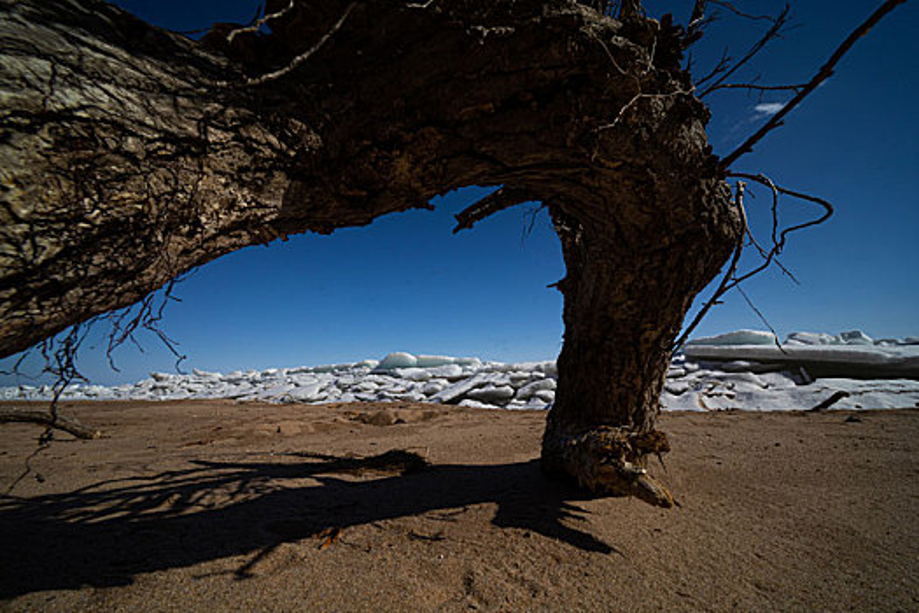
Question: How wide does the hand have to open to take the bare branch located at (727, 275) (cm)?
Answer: 2.0 cm

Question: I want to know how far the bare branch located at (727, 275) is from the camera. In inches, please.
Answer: 53.4 in

